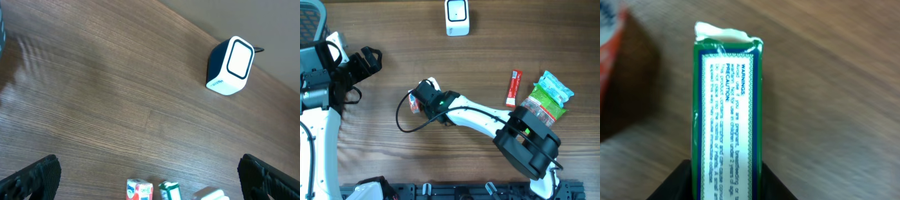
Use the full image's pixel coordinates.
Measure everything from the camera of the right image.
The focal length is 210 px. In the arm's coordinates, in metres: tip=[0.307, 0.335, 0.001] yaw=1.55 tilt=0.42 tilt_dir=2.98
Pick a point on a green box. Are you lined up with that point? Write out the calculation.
Green box: at (726, 106)
Where the gripper would land: (722, 169)
Offset right in the picture ≈ -0.001 m
Offset up in the picture ≈ 0.031 m
Picture right, in the arm's axes = (cos(yaw), sin(yaw)) = (cos(1.55), sin(1.55)) = (0.021, 1.000)
Picture up, in the arm's axes = (-sin(yaw), cos(yaw)) = (-1.000, 0.021)
Move = offset right × picture right + offset up × picture up = -0.001 × (0.021, 1.000) + 0.031 × (-1.000, 0.021) = (-0.031, 0.000) m
Target = tip + move = (0.307, 0.335) + (-0.031, 0.000) = (0.276, 0.335) m
Distance to move = √((-0.031)² + 0.000²) = 0.031 m
Lined up (within 0.02 m)? 0.031 ≥ 0.02, so no
